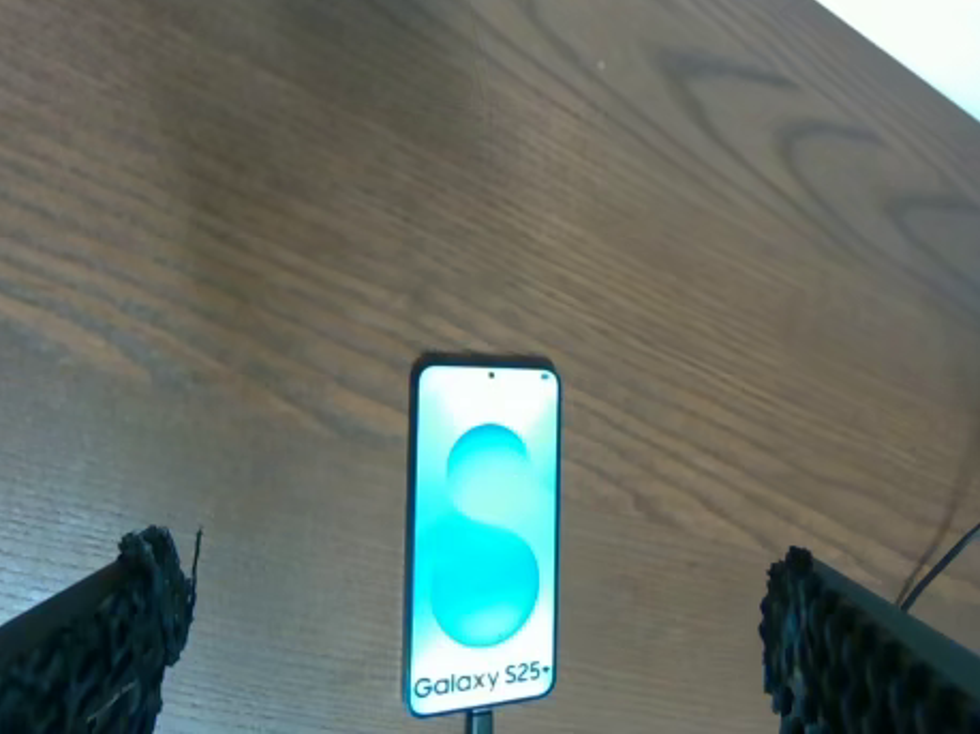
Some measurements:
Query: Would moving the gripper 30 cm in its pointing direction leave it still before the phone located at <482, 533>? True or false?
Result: False
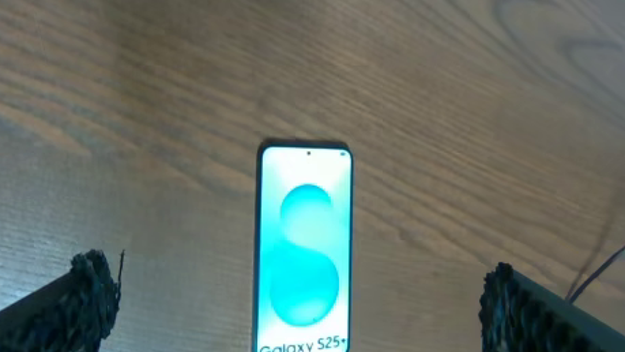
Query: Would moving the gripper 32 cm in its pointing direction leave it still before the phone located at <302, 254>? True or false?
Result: False
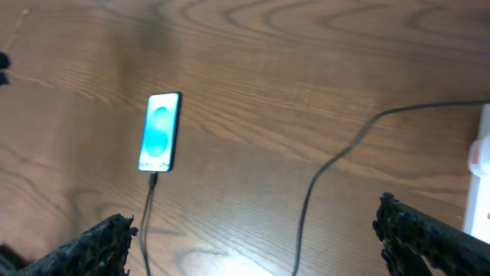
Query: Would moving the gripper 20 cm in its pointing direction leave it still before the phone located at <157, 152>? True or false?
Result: True
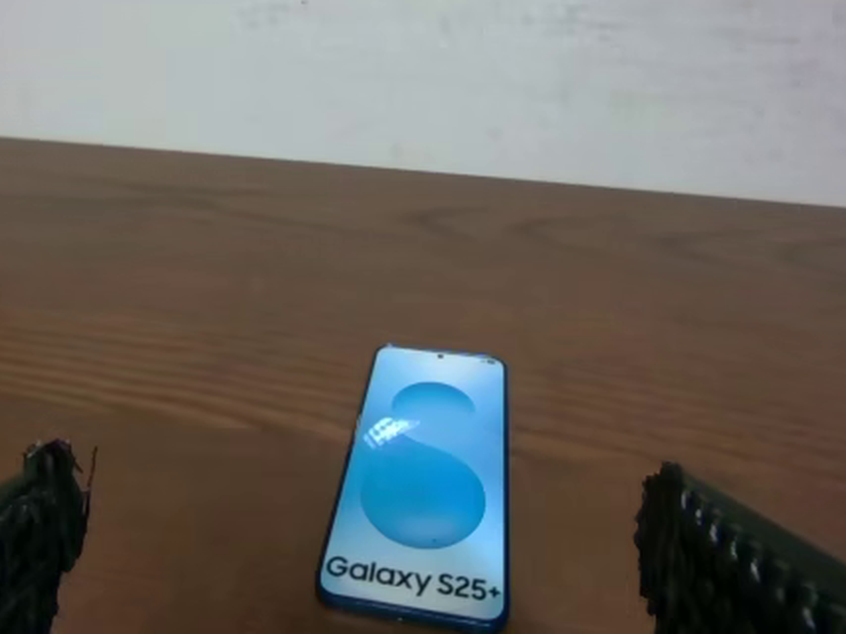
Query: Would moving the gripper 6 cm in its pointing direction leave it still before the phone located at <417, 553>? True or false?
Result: True
